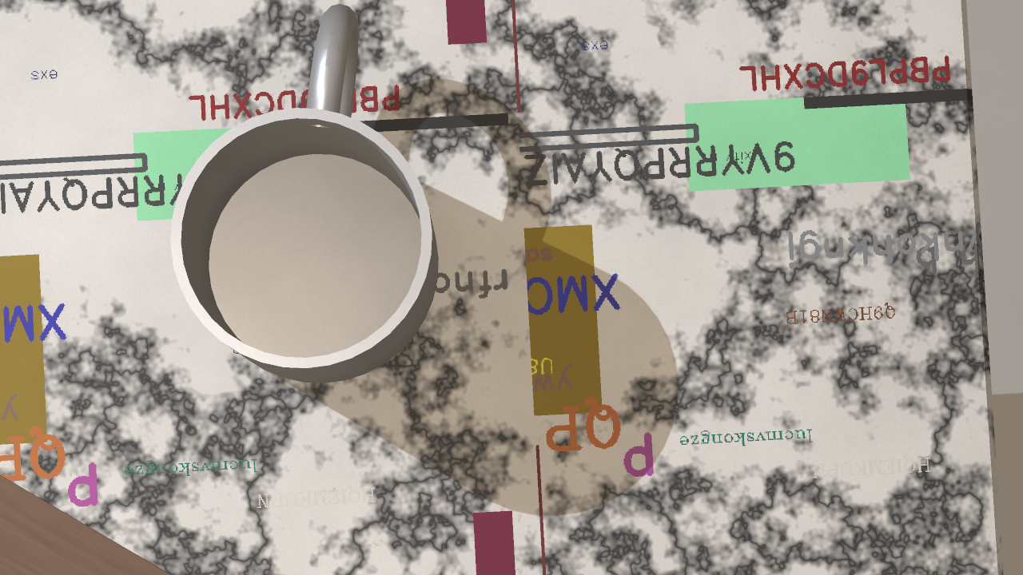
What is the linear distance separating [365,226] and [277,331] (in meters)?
0.043

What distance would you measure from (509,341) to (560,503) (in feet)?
0.173

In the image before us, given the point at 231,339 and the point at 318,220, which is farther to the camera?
the point at 318,220

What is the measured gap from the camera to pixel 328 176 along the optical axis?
3.364 ft

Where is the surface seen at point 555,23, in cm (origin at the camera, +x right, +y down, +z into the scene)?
(1.4, -8.3, 103.3)

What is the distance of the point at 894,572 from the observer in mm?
1020

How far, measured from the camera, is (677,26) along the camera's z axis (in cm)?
103.3

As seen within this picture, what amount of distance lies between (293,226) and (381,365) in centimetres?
5.1

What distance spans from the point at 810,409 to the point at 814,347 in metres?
0.019

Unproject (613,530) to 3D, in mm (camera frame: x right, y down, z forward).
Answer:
(32, 75, 1021)

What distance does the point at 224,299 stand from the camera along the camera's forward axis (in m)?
1.022

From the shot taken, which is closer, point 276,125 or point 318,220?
point 276,125

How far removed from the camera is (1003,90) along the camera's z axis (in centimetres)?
195.0

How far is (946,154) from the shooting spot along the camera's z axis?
3.380 feet

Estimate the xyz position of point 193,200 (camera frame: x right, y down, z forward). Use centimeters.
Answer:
(-9.2, -2.5, 94.8)

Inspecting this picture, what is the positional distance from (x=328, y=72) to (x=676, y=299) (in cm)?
14.5

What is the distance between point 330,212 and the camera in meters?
1.024

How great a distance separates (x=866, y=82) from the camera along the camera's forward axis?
1.032 metres

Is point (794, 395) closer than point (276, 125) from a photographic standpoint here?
No

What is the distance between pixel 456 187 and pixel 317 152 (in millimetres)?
45

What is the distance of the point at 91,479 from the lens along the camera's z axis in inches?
40.24
